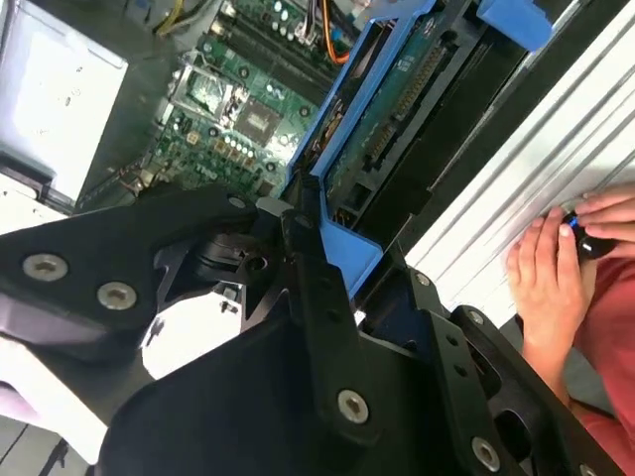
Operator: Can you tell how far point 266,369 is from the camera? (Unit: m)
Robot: 0.071
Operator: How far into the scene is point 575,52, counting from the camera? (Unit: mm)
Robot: 253
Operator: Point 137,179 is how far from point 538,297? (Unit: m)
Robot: 0.516
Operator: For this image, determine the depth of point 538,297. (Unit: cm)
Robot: 51.6
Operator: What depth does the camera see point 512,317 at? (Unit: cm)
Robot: 60.8
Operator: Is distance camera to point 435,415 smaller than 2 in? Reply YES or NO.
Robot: NO.
